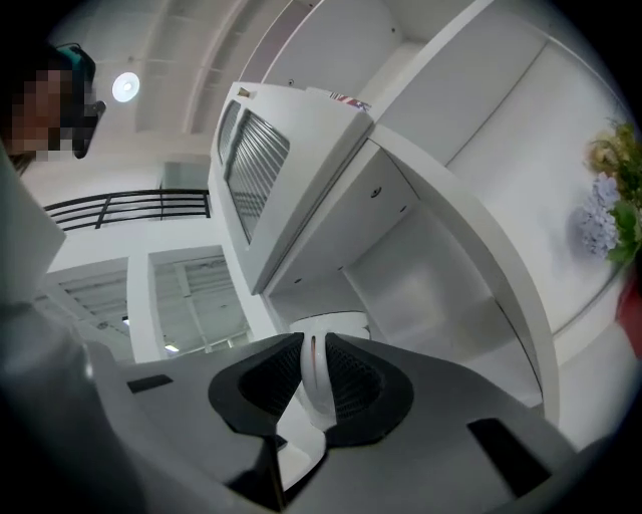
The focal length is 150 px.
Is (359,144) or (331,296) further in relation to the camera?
(331,296)

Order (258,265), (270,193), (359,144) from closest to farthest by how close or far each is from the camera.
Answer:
(359,144), (270,193), (258,265)

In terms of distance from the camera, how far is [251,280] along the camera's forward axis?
24.5 centimetres

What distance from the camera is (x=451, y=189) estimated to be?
0.073 meters

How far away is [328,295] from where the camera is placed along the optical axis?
32.3 cm

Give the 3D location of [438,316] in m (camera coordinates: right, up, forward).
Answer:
(0.252, -0.127, 0.264)

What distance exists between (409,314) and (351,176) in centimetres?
33.0

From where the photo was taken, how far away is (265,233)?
0.629 feet

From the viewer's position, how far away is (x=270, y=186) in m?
0.177

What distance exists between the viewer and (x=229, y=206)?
30.4cm

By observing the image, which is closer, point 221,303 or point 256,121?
point 256,121

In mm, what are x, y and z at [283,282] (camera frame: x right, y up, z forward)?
(-58, -39, 229)

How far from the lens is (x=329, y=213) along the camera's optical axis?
0.141m

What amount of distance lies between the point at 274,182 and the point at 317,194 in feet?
0.236

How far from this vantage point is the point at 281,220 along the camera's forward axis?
16.2 cm

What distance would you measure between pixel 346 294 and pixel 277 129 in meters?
0.344

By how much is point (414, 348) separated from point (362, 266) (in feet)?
0.809

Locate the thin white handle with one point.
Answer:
(313, 373)
